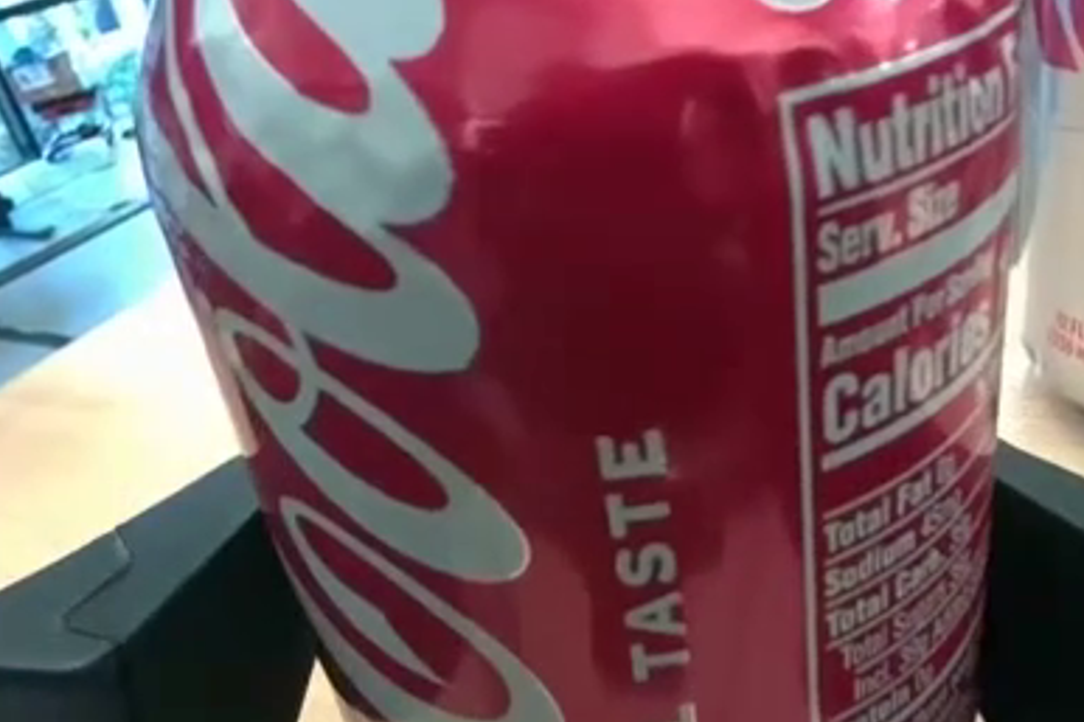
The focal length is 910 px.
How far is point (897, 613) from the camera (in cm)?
6.1
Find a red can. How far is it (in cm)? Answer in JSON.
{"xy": [579, 136], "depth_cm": 4.2}
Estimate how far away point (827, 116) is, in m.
0.044
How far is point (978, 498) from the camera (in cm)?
6.5
